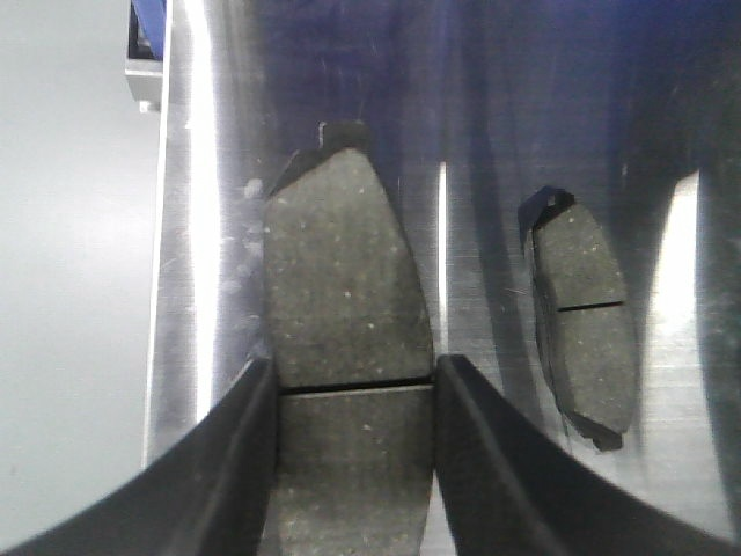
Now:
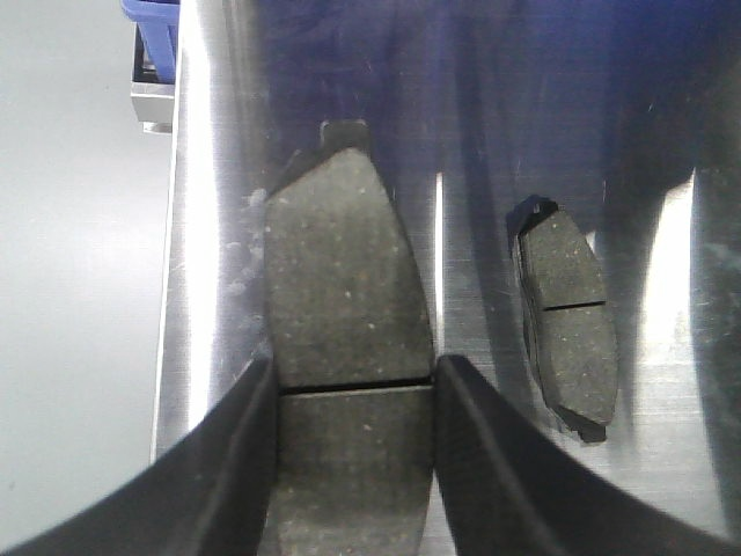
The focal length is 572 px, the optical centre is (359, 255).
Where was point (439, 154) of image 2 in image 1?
[445, 142]
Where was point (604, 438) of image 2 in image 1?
[621, 446]
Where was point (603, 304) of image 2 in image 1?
[622, 304]
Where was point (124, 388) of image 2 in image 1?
[122, 372]
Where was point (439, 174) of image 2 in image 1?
[444, 164]
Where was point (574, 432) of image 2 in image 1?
[589, 440]
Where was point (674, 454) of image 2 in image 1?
[693, 462]
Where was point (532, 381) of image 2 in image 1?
[542, 385]
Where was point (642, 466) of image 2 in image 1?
[659, 475]
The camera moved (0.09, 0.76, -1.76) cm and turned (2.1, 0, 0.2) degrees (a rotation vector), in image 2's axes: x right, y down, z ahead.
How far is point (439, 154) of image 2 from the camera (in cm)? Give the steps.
Same point in image 1: (445, 142)
Lens distortion: small
With the camera's turn undone = (445, 142) rotated by (-2.1, 0, -0.2) degrees = (444, 163)
Parallax in y = 163 - 154 = 9 px, too small to triangulate
Estimated depth ≈ 30.6 cm
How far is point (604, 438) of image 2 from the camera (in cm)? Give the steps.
Same point in image 1: (621, 446)
Lens distortion: small
With the camera's turn undone = (621, 446) rotated by (-2.1, 0, -0.2) degrees = (625, 469)
Parallax in y = 469 - 438 = 31 px
Pixels from centre = 469 - 255 = 214 px
Depth = (focal length * move down - pixels from centre * move ahead) / parallax = (572 * 0.76 - 214 * (-1.76)) / 31 = (434.72 - (-376.64)) / 31 = 811.36 / 31 = 26.2 cm
